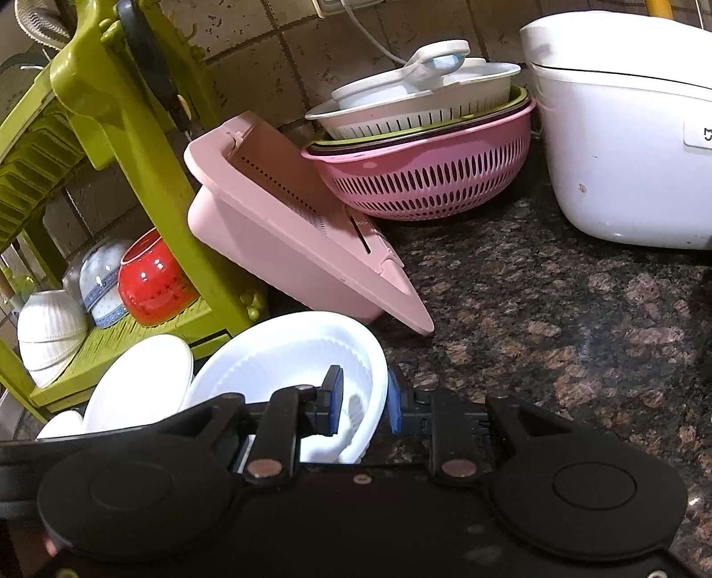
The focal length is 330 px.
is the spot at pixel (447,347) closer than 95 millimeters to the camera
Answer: no
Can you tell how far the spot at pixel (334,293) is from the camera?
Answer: 232 millimeters
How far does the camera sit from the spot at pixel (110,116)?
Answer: 139 millimeters
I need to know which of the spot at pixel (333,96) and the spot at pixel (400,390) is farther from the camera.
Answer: the spot at pixel (333,96)
